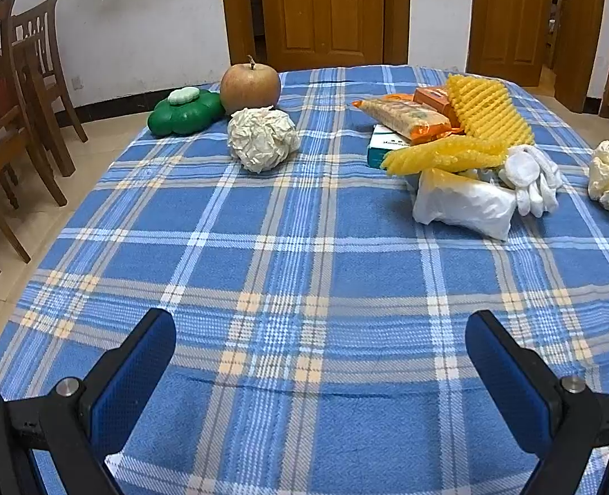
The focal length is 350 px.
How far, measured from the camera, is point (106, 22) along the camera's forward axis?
149.1cm

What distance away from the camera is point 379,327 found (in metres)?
0.171

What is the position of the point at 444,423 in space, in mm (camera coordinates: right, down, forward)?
(60, 79, 130)

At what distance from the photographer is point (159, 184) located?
0.281m

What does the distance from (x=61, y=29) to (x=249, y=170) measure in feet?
7.695

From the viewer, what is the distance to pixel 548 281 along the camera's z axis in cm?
17.8

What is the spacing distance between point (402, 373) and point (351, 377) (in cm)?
2.4

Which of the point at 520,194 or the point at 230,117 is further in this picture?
the point at 230,117

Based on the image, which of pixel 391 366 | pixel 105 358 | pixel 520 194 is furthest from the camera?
pixel 520 194

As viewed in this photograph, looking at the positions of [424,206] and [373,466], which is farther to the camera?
[424,206]

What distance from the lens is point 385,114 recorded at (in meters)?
0.279

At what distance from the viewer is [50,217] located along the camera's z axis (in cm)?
122.7

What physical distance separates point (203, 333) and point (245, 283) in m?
0.040

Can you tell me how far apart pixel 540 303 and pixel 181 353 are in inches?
7.92

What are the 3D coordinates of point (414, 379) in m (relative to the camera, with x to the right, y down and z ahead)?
(0.050, 0.063, 0.148)

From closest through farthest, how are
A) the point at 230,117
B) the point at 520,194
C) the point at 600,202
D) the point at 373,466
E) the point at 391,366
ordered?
the point at 373,466
the point at 391,366
the point at 520,194
the point at 600,202
the point at 230,117

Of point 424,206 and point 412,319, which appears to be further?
point 424,206

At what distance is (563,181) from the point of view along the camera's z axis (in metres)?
0.249

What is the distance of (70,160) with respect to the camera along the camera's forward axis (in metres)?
1.427

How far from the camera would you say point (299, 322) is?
177mm

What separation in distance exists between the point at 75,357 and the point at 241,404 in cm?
10.3

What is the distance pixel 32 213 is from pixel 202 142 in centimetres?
150.1

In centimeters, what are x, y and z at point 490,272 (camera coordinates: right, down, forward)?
(11.2, 1.8, 18.8)
